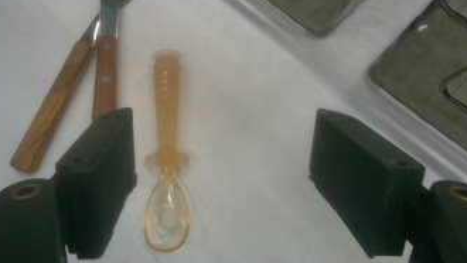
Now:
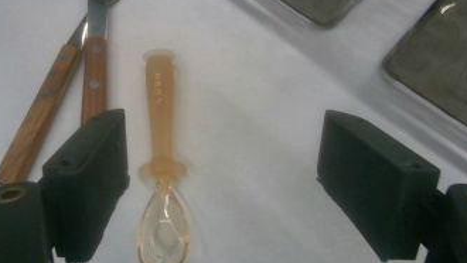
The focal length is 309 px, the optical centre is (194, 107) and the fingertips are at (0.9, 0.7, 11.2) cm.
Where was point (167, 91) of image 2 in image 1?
[173, 89]
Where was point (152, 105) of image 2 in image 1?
[158, 101]
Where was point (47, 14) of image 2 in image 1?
[60, 11]
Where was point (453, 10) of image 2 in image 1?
[428, 30]
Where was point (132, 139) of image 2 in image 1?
[139, 131]
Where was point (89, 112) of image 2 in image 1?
[101, 105]
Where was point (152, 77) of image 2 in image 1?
[159, 74]
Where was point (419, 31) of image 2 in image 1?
[400, 45]
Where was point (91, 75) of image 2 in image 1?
[102, 71]
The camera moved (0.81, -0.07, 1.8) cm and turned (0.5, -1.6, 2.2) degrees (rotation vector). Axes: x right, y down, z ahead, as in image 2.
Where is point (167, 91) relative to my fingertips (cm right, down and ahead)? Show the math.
Same point in image 1: (173, 89)
Lens distortion: small
Corrected for the turn = (173, 89) rotated by (-0.5, 1.6, -2.2) degrees = (181, 92)
Disparity in x = 181 − 167 = 14 px
Pixels from centre = 181 − 194 = -13 px
Depth = (focal length × move right − pixels from centre × move ahead) ÷ disparity = (309 × 0.81 − (-13) × 1.8) ÷ 14 = (250.29 − (-23.4)) ÷ 14 = 273.69 ÷ 14 = 19.5 cm
Right of the camera = (x − centre x) × depth ÷ focal length = (167 − 194) × 19.5 ÷ 309 = -1.7 cm
Down from the camera = (y − centre y) × depth ÷ focal length = (91 − 107) × 19.5 ÷ 309 = -1.0 cm
From the fingertips = (right, down, depth) − fingertips = (-1.7, -1.0, 19.5) − (0.9, 0.7, 11.2) = (-2.6, -1.7, 8.3) cm
Would the fingertips close on that exact spot? no
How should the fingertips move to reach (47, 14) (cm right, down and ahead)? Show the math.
Same point in image 1: (60, 11)
Lens distortion: small
Corrected for the turn = (60, 11) rotated by (-0.5, 1.6, -2.2) degrees = (67, 20)
Disparity in x = 67 − 47 = 20 px
Pixels from centre = 67 − 194 = -127 px
Depth = (focal length × move right − pixels from centre × move ahead) ÷ disparity = (309 × 0.81 − (-127) × 1.8) ÷ 20 = (250.29 − (-228.6)) ÷ 20 = 478.89 ÷ 20 = 23.9 cm
Right of the camera = (x − centre x) × depth ÷ focal length = (47 − 194) × 23.9 ÷ 309 = -11.4 cm
Down from the camera = (y − centre y) × depth ÷ focal length = (14 − 107) × 23.9 ÷ 309 = -7.2 cm
From the fingertips = (right, down, depth) − fingertips = (-11.4, -7.2, 23.9) − (0.9, 0.7, 11.2) = (-12.3, -7.9, 12.7) cm
Would the fingertips close on that exact spot? no
